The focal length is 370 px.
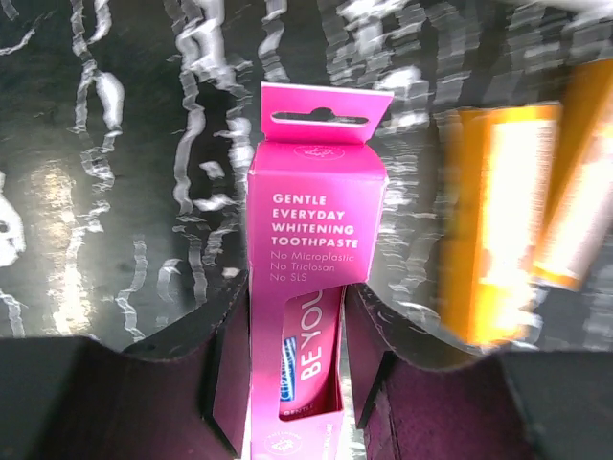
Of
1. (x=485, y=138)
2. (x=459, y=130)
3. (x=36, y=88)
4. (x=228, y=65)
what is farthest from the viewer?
(x=459, y=130)

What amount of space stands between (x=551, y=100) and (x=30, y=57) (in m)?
0.369

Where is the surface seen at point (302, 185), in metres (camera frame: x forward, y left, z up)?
(0.100, 0.002, 0.013)

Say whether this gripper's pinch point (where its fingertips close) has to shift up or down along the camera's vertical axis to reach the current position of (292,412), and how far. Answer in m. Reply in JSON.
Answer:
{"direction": "down", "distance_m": 0.051}

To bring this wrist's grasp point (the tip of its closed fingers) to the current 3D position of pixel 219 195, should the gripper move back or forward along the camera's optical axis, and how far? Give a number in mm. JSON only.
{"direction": "forward", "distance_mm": 81}

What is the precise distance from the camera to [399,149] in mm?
270

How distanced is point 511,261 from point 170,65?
272mm

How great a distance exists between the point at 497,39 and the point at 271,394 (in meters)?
0.293

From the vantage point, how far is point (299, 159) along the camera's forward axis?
108mm

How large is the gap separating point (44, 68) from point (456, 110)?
259 millimetres

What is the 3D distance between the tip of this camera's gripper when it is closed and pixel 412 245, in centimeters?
17.2

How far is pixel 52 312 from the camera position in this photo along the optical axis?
21.2cm

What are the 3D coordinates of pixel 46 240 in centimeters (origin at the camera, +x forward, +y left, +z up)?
(20.1, 14.2, -0.4)

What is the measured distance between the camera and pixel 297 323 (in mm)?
128

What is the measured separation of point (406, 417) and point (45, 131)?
213 mm

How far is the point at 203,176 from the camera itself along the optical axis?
224 millimetres

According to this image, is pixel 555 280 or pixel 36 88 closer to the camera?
pixel 36 88

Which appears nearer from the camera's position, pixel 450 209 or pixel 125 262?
pixel 125 262

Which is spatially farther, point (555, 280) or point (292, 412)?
point (555, 280)

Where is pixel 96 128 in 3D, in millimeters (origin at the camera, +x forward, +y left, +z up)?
(196, 112, 56)

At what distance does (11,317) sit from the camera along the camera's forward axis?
8.05 inches

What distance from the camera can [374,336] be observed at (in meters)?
0.089

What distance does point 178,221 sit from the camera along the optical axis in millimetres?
225

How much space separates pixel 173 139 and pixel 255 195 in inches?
5.29

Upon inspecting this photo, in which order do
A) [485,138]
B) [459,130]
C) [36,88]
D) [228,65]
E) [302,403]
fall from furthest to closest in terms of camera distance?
[459,130], [485,138], [228,65], [36,88], [302,403]

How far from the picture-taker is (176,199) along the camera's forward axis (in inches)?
8.71

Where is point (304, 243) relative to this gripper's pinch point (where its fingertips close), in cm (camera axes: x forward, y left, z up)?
(-4.1, -0.1, 1.6)
